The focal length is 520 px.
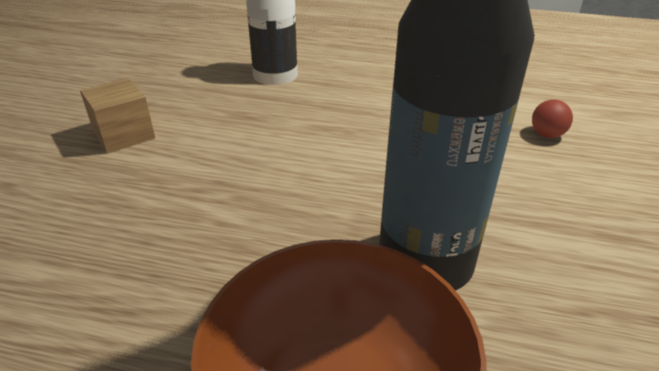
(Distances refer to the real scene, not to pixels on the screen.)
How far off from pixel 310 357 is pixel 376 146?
0.258 m

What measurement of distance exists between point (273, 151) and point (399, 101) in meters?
0.238

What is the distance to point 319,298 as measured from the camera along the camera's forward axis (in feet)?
1.176

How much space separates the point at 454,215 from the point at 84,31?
26.35 inches

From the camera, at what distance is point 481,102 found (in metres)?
0.283

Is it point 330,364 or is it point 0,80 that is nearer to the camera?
point 330,364

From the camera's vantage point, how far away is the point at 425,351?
1.071ft

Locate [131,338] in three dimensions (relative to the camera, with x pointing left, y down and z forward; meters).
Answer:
(0.134, 0.103, 0.350)

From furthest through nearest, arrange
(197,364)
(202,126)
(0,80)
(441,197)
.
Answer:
(0,80), (202,126), (441,197), (197,364)

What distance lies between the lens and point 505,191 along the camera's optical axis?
1.565 feet

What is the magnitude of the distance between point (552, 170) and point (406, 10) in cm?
28.5

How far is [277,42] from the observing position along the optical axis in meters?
0.607

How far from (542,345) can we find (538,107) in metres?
0.277

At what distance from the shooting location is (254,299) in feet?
1.117

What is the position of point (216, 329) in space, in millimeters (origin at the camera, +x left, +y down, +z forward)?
(68, 87, 312)

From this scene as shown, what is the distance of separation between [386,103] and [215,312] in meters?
0.364

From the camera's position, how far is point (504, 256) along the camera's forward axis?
412 mm

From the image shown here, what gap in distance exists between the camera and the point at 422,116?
11.71 inches

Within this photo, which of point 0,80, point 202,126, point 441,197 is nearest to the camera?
point 441,197

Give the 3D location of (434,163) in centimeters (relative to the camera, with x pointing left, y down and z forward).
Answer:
(-6.3, -1.3, 31.1)

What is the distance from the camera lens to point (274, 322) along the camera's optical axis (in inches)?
13.56

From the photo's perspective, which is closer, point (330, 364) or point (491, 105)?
point (491, 105)
